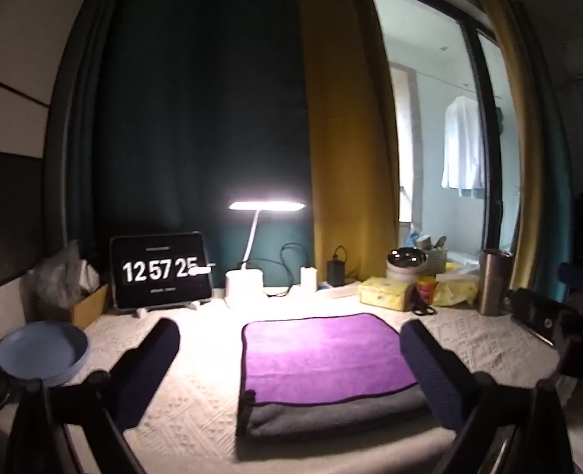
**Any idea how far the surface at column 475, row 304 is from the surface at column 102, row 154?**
The Euclidean distance from the surface at column 475, row 304 to the surface at column 102, row 154 measures 104.6 centimetres.

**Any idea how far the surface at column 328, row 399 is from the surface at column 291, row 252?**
The Euclidean distance from the surface at column 328, row 399 to the surface at column 291, row 252 measures 46.0 centimetres.

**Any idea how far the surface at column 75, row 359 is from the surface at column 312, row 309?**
The Euclidean distance from the surface at column 75, row 359 to the surface at column 312, row 309 measures 51.6 centimetres.

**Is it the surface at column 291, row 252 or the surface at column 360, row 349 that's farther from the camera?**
Of the surface at column 291, row 252 and the surface at column 360, row 349, the one farther from the camera is the surface at column 291, row 252.

